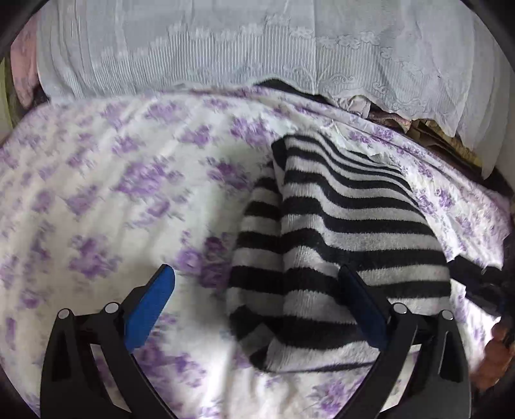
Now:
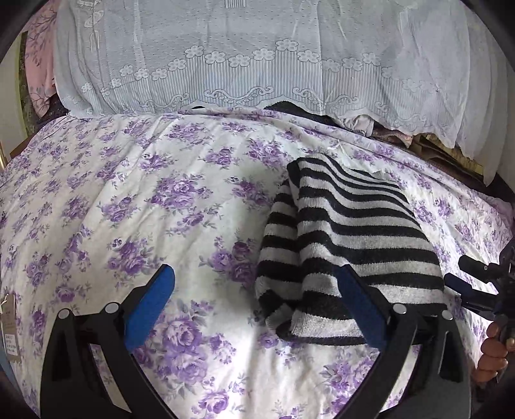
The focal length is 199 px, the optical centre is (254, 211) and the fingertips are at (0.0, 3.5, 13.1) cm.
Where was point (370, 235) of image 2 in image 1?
[372, 232]
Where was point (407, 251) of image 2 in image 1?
[414, 252]
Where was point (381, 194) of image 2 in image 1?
[383, 180]
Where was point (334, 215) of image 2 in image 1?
[327, 206]
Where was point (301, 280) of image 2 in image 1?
[283, 293]
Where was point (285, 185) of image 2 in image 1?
[268, 167]
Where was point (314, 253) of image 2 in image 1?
[301, 261]
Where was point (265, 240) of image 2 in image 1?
[241, 238]
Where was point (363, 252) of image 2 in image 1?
[363, 255]
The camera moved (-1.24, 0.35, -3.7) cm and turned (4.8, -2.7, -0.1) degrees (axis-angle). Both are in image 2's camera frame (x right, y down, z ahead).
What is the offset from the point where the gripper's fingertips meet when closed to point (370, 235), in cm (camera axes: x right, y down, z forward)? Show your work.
Match in image 1: (372, 232)
Lens distortion: too large to triangulate
Depth ~ 16.3 cm
Right of the camera ~ 10.9 cm
Down from the camera ~ 2.2 cm
Offset = (right, down, depth) - fingertips = (10.9, 2.2, 16.3) - (0.0, 3.5, 13.1) = (10.9, -1.3, 3.2) cm
Between the fingers? no
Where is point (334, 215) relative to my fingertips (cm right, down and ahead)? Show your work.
Match in image 1: (327, 206)
Lens distortion: small
With the camera's turn undone = (327, 206) rotated by (-4.8, 2.7, 0.1) degrees = (338, 223)
Shift in y = 223 - 215 = 8 px, too small to triangulate
Depth ~ 17.9 cm
Right of the camera ~ 7.6 cm
Down from the camera ~ 0.4 cm
Offset = (right, down, depth) - fingertips = (7.6, 0.4, 17.9) - (0.0, 3.5, 13.1) = (7.6, -3.1, 4.8) cm
Between the fingers? no
